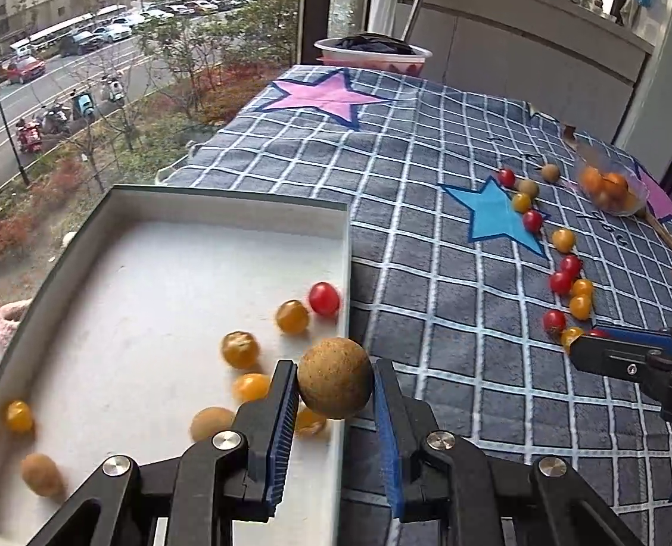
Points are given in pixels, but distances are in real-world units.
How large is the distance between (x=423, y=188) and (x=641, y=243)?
0.31m

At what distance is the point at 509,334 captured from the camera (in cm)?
24.6

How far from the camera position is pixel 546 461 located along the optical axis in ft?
0.21

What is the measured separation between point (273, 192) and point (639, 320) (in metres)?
0.38

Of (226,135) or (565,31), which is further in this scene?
(565,31)

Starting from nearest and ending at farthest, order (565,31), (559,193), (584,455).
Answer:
(584,455) < (559,193) < (565,31)

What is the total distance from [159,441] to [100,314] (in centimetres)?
10.6

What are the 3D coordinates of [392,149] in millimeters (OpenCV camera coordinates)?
(65, -144, 407)

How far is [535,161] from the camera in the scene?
1.429 ft

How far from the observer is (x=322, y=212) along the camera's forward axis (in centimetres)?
28.0

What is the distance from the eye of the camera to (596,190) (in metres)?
0.38

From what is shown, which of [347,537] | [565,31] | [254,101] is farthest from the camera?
[565,31]

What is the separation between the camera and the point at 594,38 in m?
1.01

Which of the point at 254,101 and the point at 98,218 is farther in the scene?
the point at 254,101

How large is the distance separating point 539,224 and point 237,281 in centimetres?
28.7

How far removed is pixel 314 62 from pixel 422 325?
1298 millimetres

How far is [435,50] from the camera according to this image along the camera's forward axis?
1.39 metres

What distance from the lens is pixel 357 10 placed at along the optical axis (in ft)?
4.95

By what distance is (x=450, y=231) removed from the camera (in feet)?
1.05

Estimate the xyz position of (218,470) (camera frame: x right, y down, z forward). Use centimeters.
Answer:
(-2.5, 4.3, 6.9)

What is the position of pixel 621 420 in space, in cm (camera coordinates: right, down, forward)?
(21.3, 11.0, 19.7)

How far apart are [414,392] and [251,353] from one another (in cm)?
10.0

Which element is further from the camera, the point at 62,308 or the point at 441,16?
the point at 441,16
